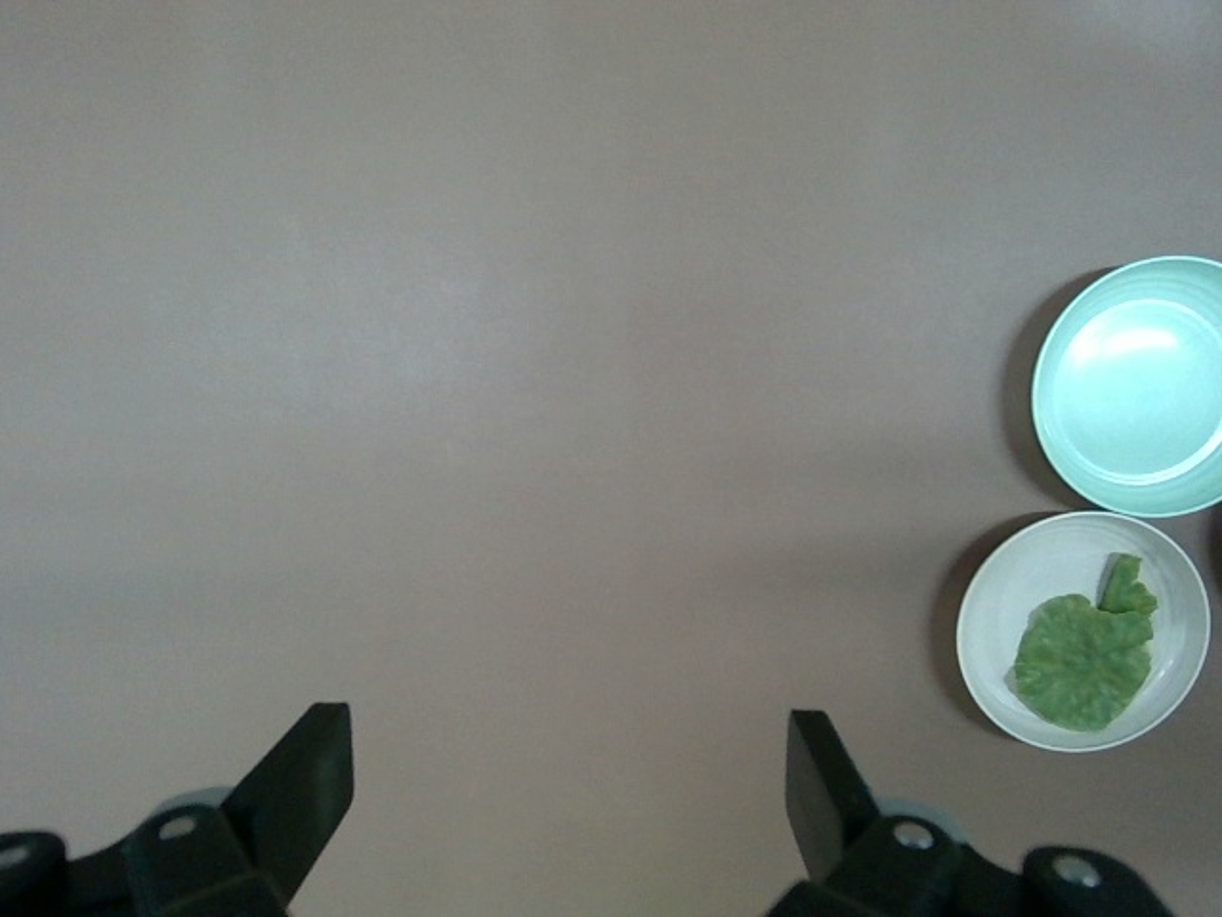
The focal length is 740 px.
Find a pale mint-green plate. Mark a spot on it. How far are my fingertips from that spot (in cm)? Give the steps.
Where the fingertips would meet: pixel (570, 746), depth ≈ 16.4 cm
Pale mint-green plate: pixel (1127, 390), depth ≈ 57.4 cm
Ahead = object depth − fingertip depth = 57.4 − 16.4 = 41.0 cm
Right of the fingertips ≈ 41.0 cm
Down from the fingertips ≈ -12.2 cm
Distance = √(ahead² + right² + down²) = √(41.0² + 41.0² + (-12.2)²) = 59.3 cm
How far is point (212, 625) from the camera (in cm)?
62.3
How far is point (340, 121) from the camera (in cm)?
57.2
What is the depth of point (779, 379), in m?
0.588
